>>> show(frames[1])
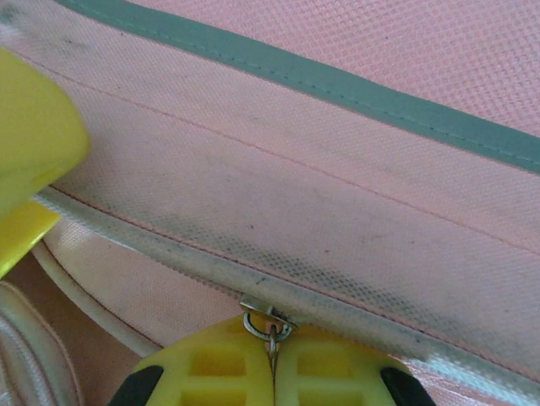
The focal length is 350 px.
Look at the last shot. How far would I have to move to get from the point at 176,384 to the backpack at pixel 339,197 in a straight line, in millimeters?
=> About 52 mm.
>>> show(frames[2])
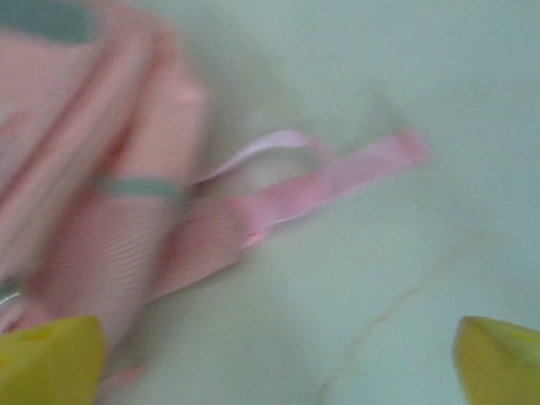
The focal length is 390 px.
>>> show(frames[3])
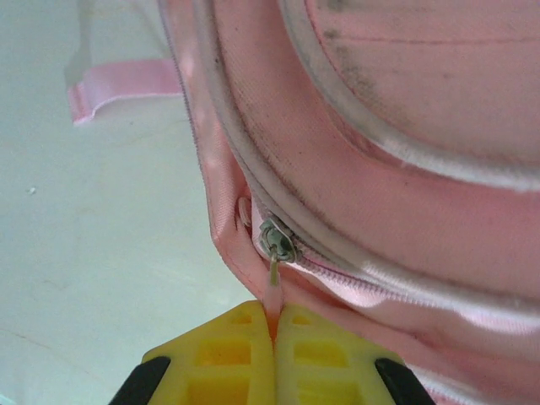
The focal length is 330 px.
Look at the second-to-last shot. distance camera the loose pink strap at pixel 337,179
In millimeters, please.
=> Depth: 266 mm.
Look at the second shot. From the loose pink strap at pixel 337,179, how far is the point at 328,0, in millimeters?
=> I'd say 161 mm.
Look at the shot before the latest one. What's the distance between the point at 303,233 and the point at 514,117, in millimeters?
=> Around 173 mm, point to point.
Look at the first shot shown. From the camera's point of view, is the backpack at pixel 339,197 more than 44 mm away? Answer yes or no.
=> yes
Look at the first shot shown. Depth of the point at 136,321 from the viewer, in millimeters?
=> I'd say 117 mm.
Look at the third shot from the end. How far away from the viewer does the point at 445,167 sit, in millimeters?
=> Maybe 82 mm.
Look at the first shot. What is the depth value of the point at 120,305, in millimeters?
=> Its depth is about 117 mm.
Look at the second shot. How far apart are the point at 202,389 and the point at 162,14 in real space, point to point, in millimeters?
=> 288 mm or so.
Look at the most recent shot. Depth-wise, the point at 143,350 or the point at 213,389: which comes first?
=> The point at 213,389 is nearer the lens.
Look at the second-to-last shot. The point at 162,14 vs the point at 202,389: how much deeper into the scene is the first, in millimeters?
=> 96 mm behind.
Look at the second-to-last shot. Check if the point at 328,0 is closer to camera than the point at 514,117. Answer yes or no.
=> no
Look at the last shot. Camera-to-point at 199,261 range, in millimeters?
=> Roughly 217 mm from the viewpoint.
